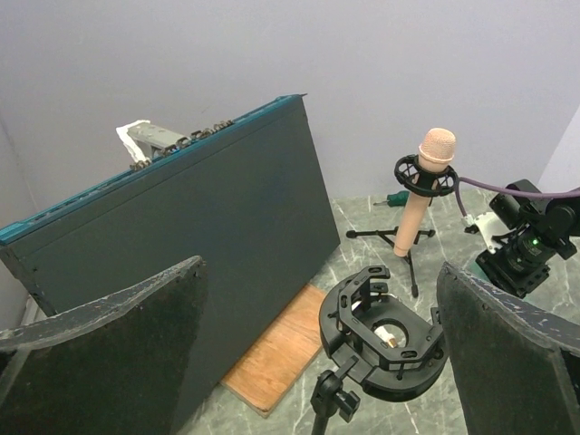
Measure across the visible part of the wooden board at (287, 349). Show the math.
True span ≈ 8.3 cm
Endpoints: (265, 331), (306, 365)
Span in the image = sqrt((306 - 265)^2 + (365 - 331)^2) = 53 px
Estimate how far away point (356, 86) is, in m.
0.771
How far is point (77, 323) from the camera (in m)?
0.084
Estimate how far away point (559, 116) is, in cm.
96.5
